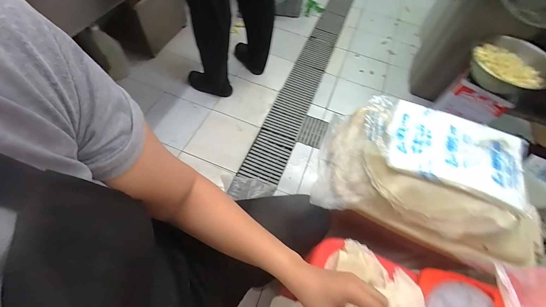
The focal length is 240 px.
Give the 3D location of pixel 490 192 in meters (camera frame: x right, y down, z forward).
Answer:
(0.413, 0.073, 0.448)

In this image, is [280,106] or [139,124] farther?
[280,106]

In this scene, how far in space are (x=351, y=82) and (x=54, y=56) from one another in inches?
63.33

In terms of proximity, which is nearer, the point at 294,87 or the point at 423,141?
the point at 423,141

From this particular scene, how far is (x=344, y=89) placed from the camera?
156.3 centimetres

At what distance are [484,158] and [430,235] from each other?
189mm

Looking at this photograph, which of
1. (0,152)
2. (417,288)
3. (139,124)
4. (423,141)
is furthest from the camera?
(423,141)

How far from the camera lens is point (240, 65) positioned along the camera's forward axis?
1608 mm

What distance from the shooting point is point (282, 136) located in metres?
1.332

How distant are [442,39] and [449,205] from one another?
1.276 m

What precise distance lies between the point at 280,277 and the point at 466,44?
1.509m

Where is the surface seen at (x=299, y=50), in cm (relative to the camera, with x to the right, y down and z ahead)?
(20.2, -77.1, 176.6)

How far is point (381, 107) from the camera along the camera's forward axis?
538 mm

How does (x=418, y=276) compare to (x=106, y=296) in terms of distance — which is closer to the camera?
(x=106, y=296)

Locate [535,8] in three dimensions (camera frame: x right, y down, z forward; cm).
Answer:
(107.9, -59.3, 97.0)

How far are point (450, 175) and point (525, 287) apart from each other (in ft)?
0.623

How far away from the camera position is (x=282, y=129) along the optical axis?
1.361 meters

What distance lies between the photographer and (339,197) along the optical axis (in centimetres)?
51.1

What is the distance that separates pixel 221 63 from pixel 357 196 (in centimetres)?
107.1

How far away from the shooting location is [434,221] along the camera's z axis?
474 mm

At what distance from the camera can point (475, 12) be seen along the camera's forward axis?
1.091m

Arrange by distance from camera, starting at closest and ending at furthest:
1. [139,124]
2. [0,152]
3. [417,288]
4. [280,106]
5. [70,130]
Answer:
[0,152] → [70,130] → [139,124] → [417,288] → [280,106]

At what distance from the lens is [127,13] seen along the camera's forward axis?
1362 mm
